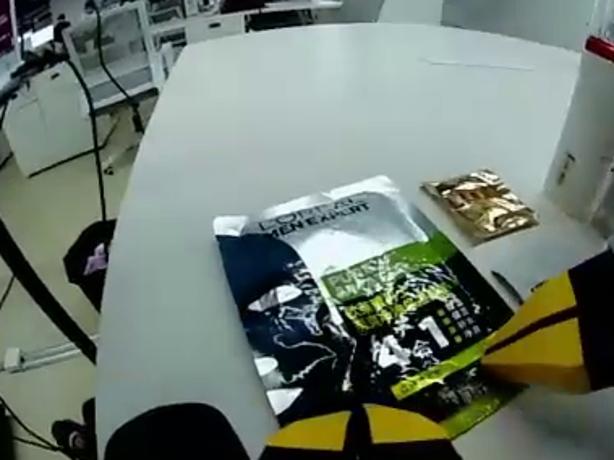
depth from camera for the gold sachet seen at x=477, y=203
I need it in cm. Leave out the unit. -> 21.0
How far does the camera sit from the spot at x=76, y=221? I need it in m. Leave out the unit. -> 1.570
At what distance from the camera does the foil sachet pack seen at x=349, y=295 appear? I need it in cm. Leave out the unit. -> 15.9
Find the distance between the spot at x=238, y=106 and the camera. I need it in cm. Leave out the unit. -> 37.7
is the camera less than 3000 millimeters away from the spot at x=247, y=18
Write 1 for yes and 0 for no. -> 1
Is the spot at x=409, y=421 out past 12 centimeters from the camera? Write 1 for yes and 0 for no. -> 0
